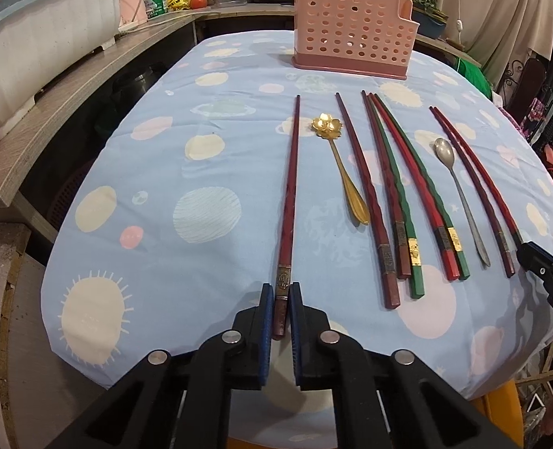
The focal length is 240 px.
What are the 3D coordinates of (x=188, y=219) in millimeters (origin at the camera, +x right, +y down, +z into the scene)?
(-59, -3, 155)

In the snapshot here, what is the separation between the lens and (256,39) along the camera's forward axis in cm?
40.3

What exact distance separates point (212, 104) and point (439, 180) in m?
0.24

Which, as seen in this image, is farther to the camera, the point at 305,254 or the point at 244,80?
the point at 244,80

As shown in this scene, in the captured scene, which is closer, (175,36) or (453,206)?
(453,206)

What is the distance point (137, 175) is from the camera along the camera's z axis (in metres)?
0.18

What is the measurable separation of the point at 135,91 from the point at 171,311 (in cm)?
60.8

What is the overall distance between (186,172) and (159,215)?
0.140 ft

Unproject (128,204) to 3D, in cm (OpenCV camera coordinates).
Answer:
(-11.5, -1.6, 16.3)

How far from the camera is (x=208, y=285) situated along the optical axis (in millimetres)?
131

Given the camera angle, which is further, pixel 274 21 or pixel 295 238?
pixel 274 21

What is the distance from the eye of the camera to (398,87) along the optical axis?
0.27m

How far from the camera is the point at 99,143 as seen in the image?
19.72 inches

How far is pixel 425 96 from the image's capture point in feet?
0.88

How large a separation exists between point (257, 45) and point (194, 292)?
46.0 centimetres

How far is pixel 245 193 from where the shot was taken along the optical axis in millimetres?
166

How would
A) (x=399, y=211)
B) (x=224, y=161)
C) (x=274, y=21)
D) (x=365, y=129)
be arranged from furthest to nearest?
1. (x=274, y=21)
2. (x=365, y=129)
3. (x=224, y=161)
4. (x=399, y=211)

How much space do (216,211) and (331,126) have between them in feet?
0.42

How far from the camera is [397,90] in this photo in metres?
0.27

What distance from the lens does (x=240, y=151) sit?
7.51 inches

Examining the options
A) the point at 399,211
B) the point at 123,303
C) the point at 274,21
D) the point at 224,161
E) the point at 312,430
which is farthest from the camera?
the point at 274,21

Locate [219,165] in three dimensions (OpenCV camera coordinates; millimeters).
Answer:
(-45, -46, 182)

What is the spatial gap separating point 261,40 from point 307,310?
20.39 inches
